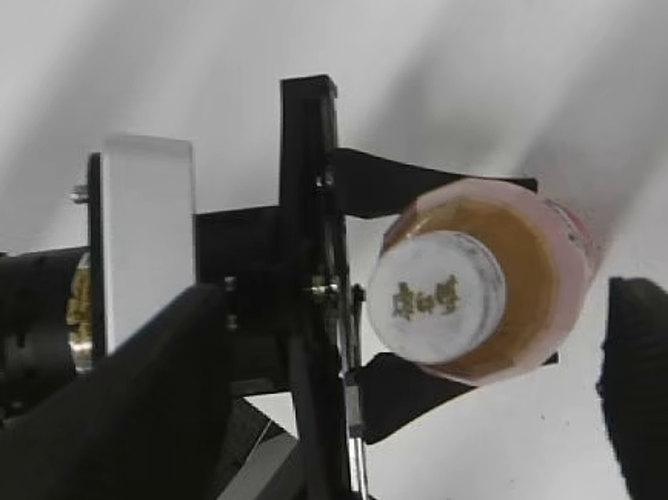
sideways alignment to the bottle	Right: 1.6cm
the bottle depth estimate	16.7cm
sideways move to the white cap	Right: 0.5cm
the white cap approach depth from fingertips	4.0cm
